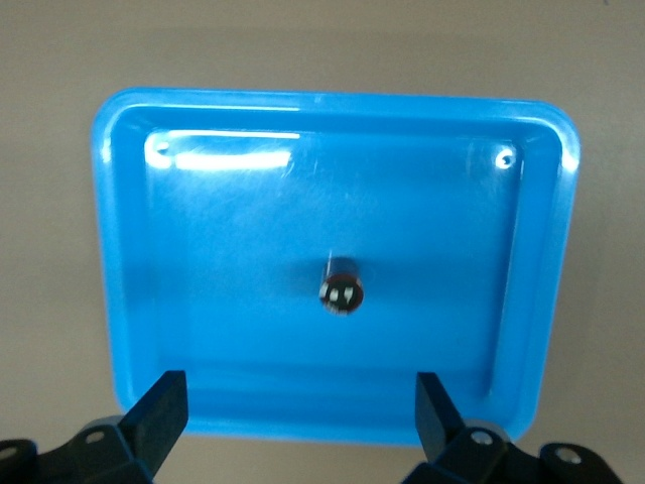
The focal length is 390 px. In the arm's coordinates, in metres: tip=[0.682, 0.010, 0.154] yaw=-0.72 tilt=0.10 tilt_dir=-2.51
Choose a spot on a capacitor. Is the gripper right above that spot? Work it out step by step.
Capacitor: pixel (341, 286)
Going straight down, the gripper lands at: (316, 288)
Gap right in the image ≈ 0.019 m
Gap up in the image ≈ 0.014 m
Image right, in the arm's axes = (cos(yaw), sin(yaw)) = (cos(-0.72), sin(-0.72)) = (0.752, -0.659)
Image up, in the arm's axes = (-sin(yaw), cos(yaw)) = (0.659, 0.752)
Move = gap right × image right + gap up × image up = 0.019 × (0.752, -0.659) + 0.014 × (0.659, 0.752) = (0.024, -0.002) m
Target = tip + move = (0.682, 0.010) + (0.024, -0.002) = (0.706, 0.008) m
Distance to move = √(0.024² + (-0.002)²) = 0.024 m
Lined up (within 0.02 m)? 0.024 ≥ 0.02, so no
